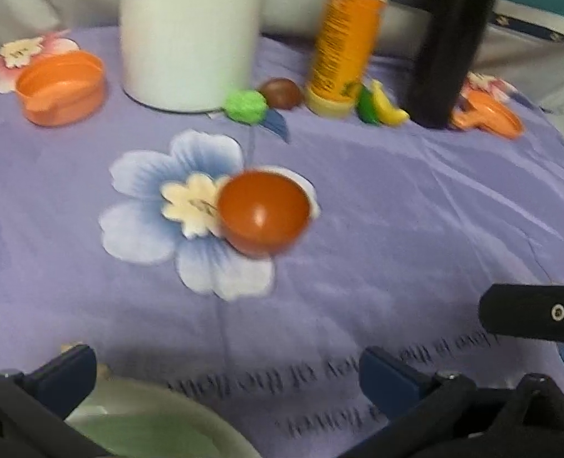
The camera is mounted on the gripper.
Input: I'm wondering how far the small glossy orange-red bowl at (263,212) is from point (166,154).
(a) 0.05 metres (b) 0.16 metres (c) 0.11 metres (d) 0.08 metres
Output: (c) 0.11 metres
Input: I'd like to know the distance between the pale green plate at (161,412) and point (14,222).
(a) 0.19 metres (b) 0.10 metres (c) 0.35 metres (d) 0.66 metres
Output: (a) 0.19 metres
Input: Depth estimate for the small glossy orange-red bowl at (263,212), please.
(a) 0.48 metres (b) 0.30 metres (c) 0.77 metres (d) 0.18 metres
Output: (b) 0.30 metres
